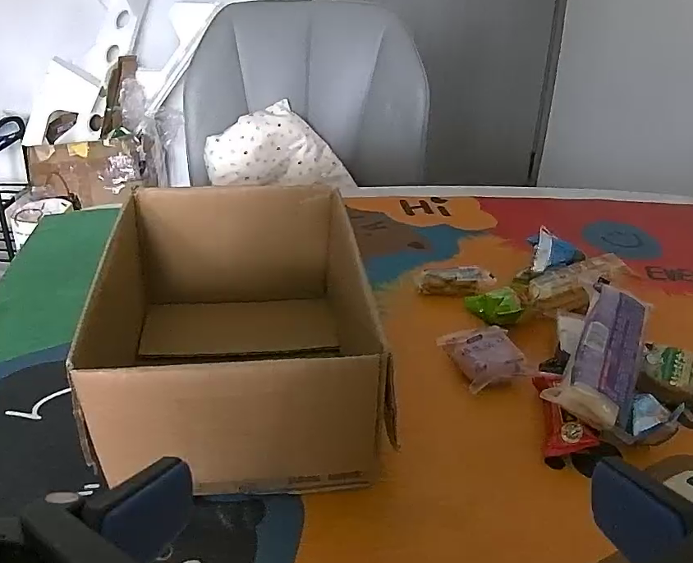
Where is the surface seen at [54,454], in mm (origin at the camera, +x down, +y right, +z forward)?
(106, -186, 346)

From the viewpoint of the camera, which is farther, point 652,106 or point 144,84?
point 144,84

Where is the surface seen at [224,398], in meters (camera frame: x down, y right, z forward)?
(0.054, -0.057, 0.279)

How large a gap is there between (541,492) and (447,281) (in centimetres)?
21.5

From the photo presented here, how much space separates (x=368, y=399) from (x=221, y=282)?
0.715ft

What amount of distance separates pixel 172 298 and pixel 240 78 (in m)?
0.791

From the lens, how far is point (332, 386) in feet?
0.928

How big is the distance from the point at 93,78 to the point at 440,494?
1816 mm

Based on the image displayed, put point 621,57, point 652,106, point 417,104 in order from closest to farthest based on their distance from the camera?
point 417,104 < point 652,106 < point 621,57

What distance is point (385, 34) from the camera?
44.80 inches

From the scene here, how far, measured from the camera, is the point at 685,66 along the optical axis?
129.4 centimetres

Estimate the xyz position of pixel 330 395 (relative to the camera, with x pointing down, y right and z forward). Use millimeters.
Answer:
(53, -8, 285)

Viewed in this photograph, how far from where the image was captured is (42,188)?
177.9cm

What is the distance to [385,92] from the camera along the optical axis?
45.29 inches

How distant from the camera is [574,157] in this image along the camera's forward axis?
196.1 cm

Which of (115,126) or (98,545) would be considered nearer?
(98,545)

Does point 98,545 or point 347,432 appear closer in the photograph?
point 98,545

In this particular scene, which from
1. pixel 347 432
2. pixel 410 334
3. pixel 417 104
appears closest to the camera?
pixel 347 432

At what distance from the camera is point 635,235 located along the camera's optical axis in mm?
641

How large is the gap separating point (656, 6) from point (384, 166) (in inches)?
36.98

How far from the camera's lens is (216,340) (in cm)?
43.8

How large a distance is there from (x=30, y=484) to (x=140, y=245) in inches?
7.74

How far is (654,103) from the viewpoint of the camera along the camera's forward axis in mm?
1451
